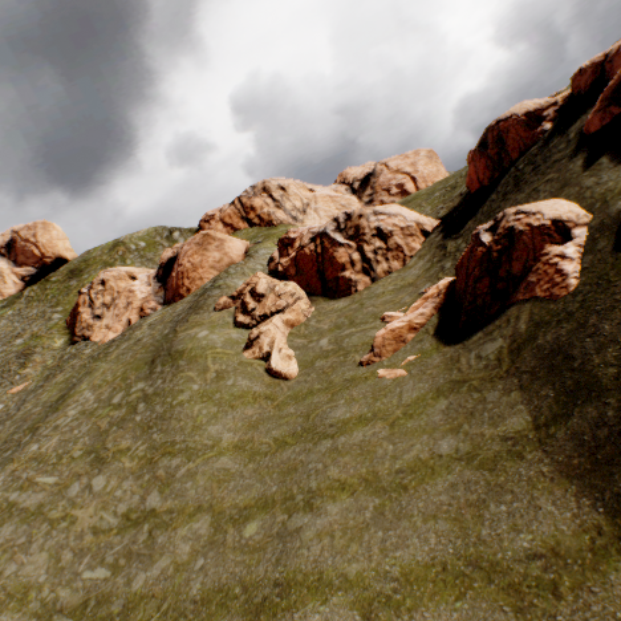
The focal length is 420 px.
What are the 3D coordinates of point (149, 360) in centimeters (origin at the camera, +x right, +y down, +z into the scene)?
(-1053, 322, 2736)

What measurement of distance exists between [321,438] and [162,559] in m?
6.56

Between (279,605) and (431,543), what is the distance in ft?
12.6

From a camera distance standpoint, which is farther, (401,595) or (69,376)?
(69,376)

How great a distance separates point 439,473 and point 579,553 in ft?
12.5

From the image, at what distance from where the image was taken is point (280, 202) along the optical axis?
60.9 meters

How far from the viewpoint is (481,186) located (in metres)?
28.4

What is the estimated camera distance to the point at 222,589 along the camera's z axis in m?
11.6

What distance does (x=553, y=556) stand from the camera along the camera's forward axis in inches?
312

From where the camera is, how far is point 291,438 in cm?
1675

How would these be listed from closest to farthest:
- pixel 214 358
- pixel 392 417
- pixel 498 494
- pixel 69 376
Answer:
pixel 498 494 → pixel 392 417 → pixel 214 358 → pixel 69 376

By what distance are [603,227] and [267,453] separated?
13.9m

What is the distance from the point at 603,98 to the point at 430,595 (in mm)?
19638

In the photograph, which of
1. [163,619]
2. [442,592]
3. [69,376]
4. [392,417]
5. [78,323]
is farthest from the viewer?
[78,323]

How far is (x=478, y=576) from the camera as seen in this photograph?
8.47m

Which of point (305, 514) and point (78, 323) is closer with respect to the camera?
point (305, 514)

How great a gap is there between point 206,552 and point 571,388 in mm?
11484

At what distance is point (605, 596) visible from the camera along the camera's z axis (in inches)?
274

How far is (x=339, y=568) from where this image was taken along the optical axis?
1018 cm

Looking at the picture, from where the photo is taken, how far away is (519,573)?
8067 mm

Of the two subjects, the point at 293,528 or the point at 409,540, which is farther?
the point at 293,528

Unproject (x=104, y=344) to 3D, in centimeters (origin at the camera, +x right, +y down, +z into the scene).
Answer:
(-1886, 306, 3820)

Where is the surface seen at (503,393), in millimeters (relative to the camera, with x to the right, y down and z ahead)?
(5499, 2364, 12293)
